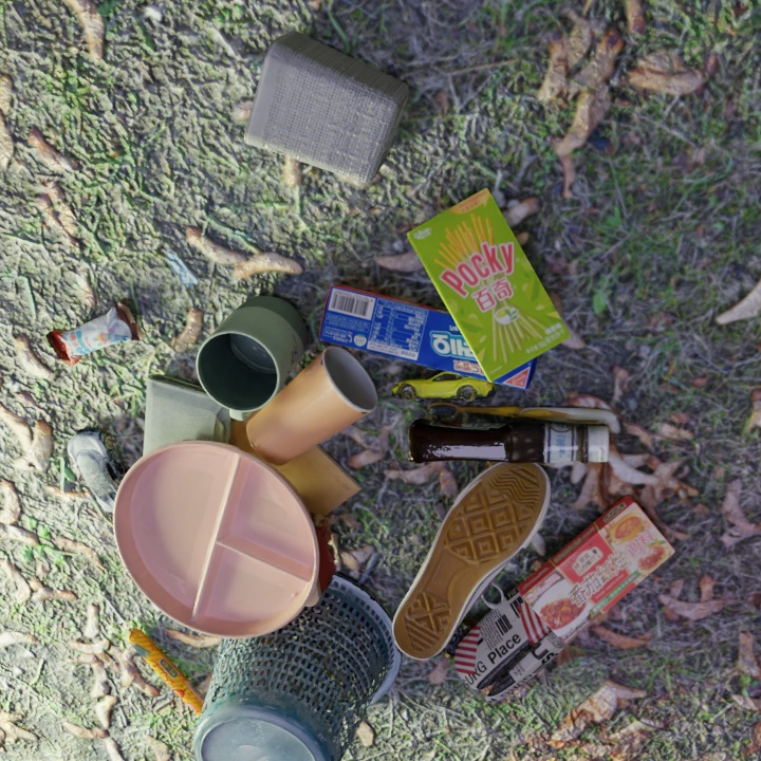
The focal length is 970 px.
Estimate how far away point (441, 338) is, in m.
0.90
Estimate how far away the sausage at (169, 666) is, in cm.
122.1
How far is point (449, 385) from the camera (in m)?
0.95
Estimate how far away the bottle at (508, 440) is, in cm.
96.0
